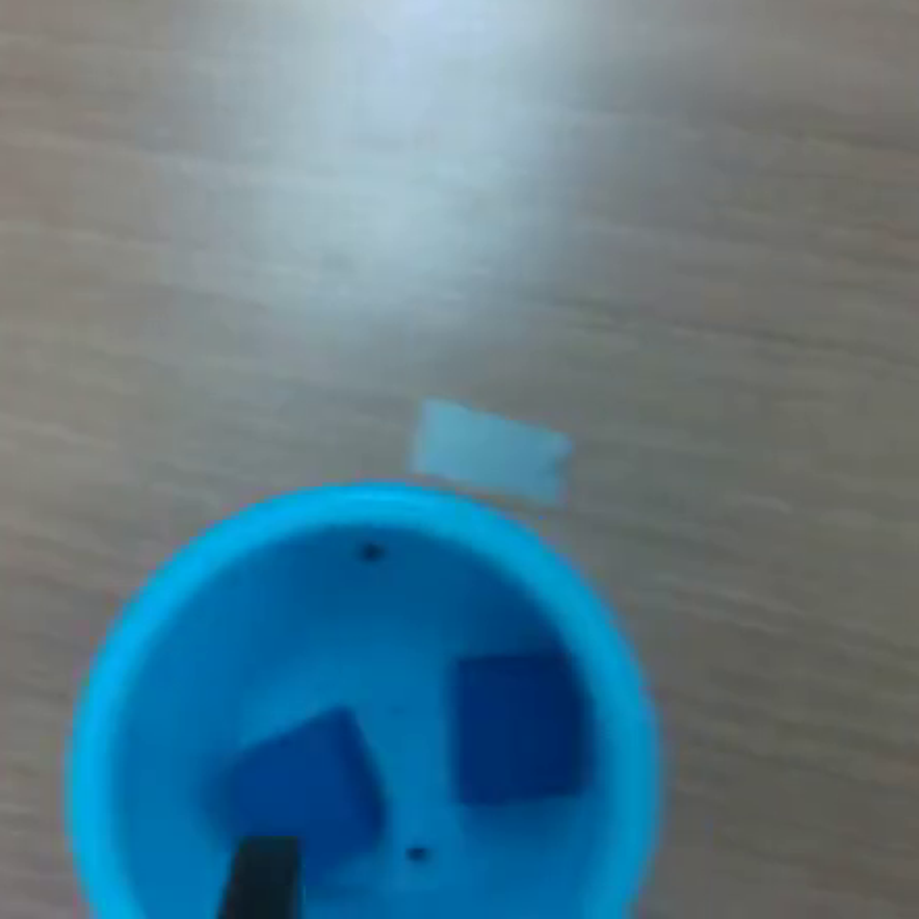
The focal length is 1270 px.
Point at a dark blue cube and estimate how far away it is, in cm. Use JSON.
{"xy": [518, 705], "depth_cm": 26.4}
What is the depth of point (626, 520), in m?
0.284
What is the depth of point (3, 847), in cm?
29.7
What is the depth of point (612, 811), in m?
0.214
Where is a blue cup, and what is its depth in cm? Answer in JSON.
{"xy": [319, 601], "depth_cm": 28.4}
